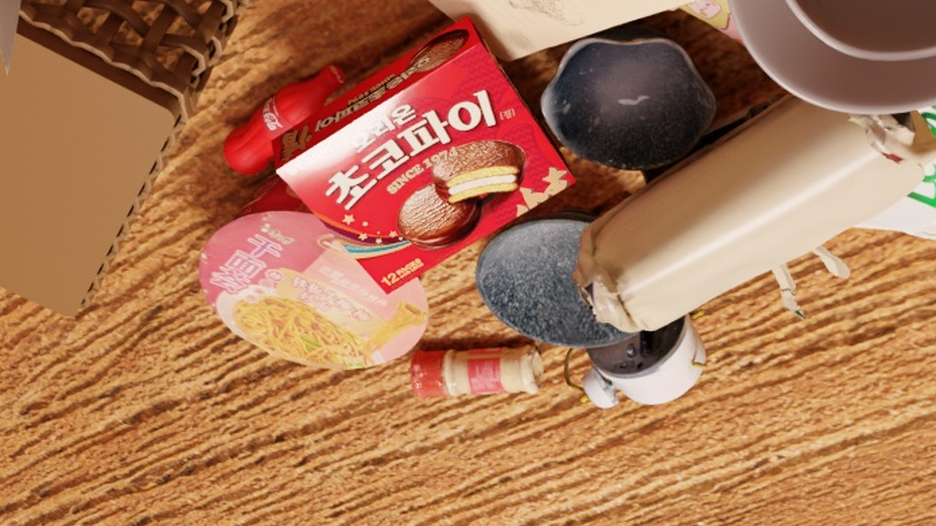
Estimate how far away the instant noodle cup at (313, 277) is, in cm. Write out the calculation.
Edges: (220, 228), (401, 357)
True size ≈ 17.2 cm
Size in the image = √((401 − 220)² + (357 − 228)²) = 222 px
Focal length ≈ 1240 px
Depth = focal length × true size / size in the image = 1240 × 17.2 / 222 = 96.1 cm
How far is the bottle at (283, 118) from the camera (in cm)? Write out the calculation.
Edges: (231, 168), (334, 64)
True size ≈ 10.6 cm
Size in the image = √((334 − 231)² + (168 − 64)²) = 146 px
Depth = focal length × true size / size in the image = 1240 × 10.6 / 146 = 90.0 cm
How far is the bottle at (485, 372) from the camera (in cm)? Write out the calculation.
Edges: (410, 374), (543, 369)
True size ≈ 11.2 cm
Size in the image = √((543 − 410)² + (374 − 369)²) = 133 px
Depth = focal length × true size / size in the image = 1240 × 11.2 / 133 = 104.4 cm
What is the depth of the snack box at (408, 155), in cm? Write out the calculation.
Edges: (319, 221), (521, 96)
True size ≈ 15.6 cm
Size in the image = √((521 − 319)² + (221 − 96)²) = 238 px
Depth = focal length × true size / size in the image = 1240 × 15.6 / 238 = 81.3 cm
